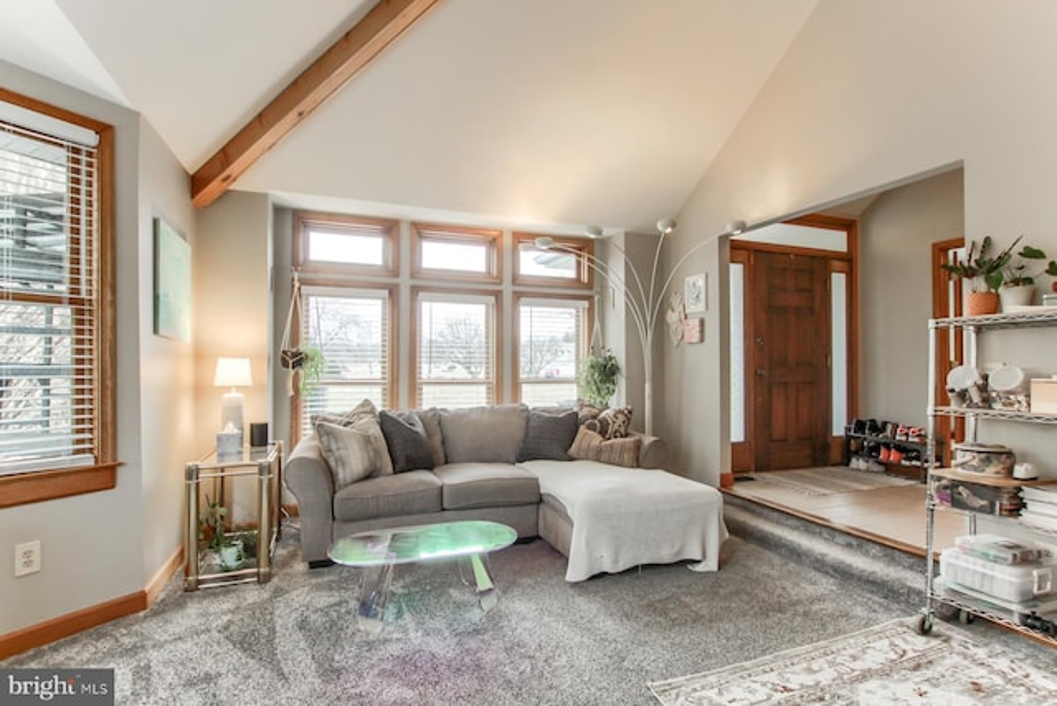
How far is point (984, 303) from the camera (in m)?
2.607
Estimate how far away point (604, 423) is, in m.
4.438
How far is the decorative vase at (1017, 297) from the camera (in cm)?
251.4
